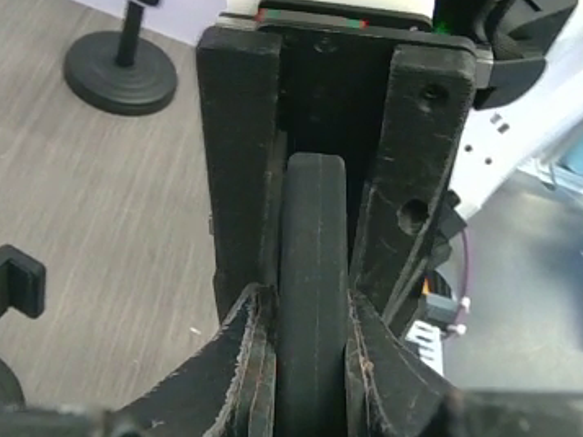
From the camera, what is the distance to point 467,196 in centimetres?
47.7

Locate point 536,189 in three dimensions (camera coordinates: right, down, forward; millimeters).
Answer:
(314, -37, 806)

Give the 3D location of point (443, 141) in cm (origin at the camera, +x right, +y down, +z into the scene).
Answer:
(4.0, -2.1, 16.8)

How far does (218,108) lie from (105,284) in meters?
0.37

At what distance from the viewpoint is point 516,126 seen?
1.522 ft

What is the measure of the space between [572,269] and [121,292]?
51.0 cm

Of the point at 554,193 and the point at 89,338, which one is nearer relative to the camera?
the point at 89,338

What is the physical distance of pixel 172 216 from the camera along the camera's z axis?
0.58m

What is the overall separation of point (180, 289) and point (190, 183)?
118 mm

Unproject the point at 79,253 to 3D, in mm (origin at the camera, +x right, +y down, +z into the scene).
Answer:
(-171, 28, 525)

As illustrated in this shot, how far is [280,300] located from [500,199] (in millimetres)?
704

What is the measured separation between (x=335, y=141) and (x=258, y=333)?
94 millimetres

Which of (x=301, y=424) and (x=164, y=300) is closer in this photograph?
(x=301, y=424)

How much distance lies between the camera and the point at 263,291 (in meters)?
0.14

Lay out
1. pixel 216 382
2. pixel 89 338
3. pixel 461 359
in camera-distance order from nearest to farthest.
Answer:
pixel 216 382 < pixel 89 338 < pixel 461 359

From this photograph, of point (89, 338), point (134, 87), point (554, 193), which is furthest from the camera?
point (554, 193)

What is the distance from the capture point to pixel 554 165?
85.2 cm

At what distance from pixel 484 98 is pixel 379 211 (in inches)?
5.81

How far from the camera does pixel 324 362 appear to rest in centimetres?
10.2

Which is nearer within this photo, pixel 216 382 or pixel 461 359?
pixel 216 382

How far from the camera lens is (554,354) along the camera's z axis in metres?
0.64

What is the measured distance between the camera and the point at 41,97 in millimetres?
612

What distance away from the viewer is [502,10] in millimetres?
269
